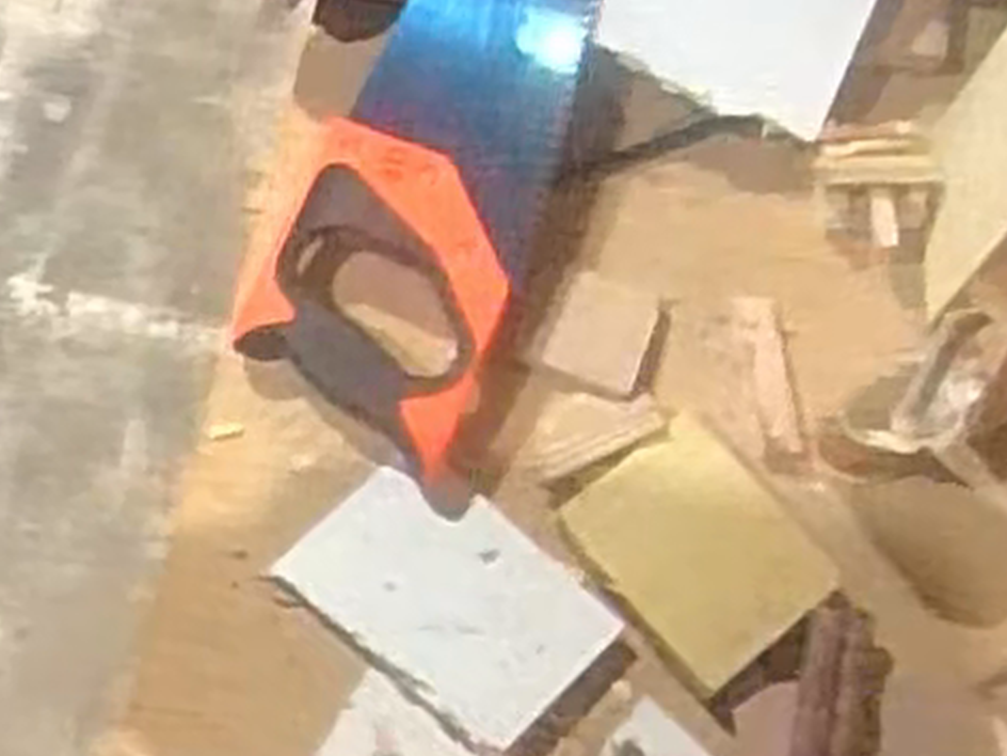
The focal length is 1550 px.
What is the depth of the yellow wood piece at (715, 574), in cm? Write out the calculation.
Edge pixels: (620, 460), (778, 643)
True size ≈ 10.8 cm
Size in pixels = √((778 - 620)² + (643 - 460)²) = 242 px
Depth = focal length · true size / size in pixels = 1550 · 10.8 / 242 = 69.2 cm
